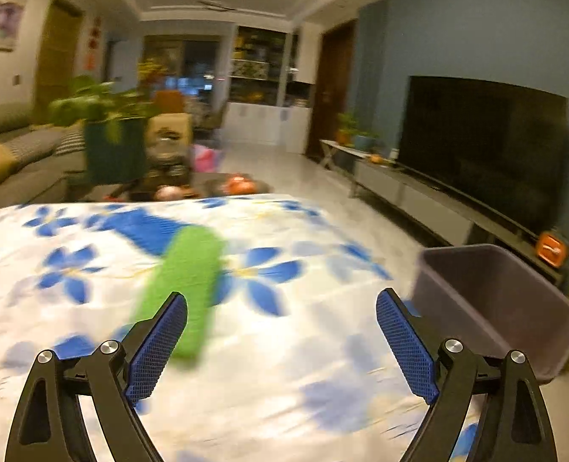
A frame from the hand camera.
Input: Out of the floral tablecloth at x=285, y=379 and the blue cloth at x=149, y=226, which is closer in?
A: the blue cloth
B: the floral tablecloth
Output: B
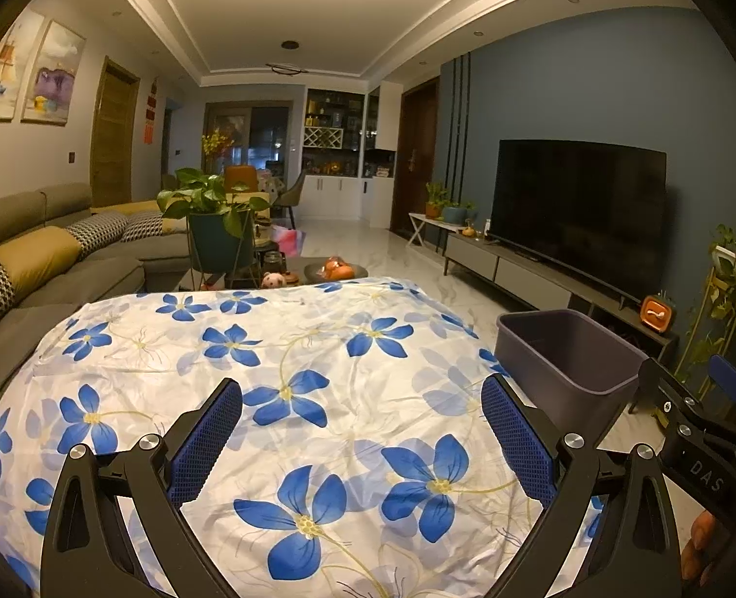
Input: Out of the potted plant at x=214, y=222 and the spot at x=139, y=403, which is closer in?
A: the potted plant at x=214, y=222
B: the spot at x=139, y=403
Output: B
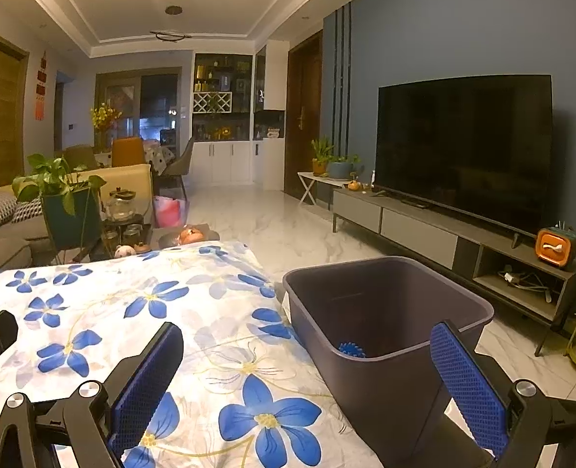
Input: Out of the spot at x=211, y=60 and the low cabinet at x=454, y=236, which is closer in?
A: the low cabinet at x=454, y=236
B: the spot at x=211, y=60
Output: A
